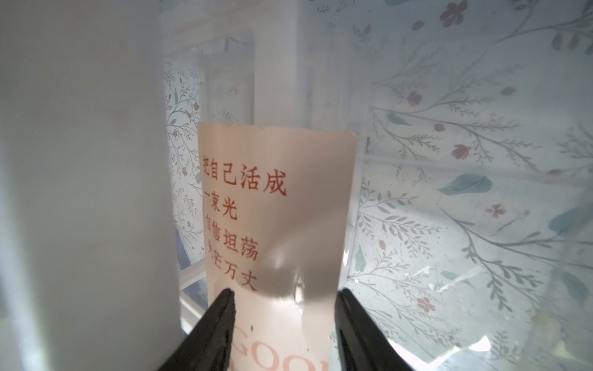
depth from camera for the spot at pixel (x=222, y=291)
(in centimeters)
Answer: Estimated at 9 cm.
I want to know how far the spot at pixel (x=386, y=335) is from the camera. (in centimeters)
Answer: Its depth is about 23 cm.
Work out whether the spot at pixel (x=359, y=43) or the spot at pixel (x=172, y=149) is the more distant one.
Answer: The spot at pixel (x=172, y=149).
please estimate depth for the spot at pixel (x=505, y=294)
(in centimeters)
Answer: That's 17 cm.
